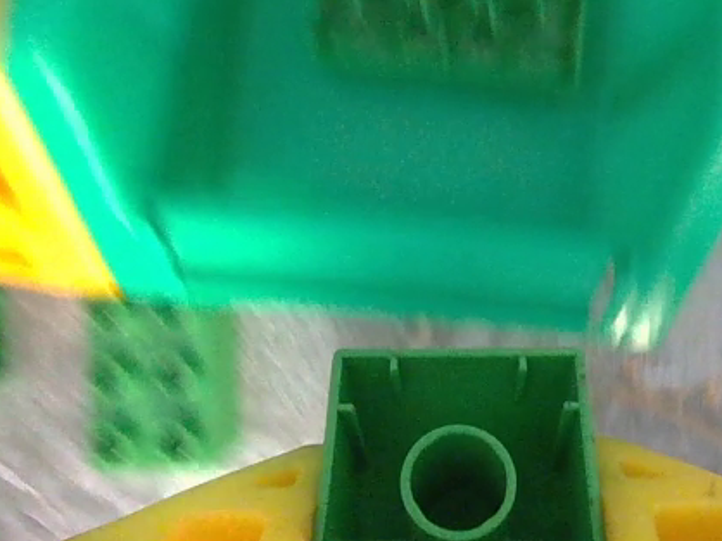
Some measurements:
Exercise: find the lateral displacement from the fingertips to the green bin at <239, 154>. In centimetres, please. Left by 5.6 centimetres
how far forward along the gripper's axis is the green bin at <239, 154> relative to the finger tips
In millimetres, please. 99 millimetres
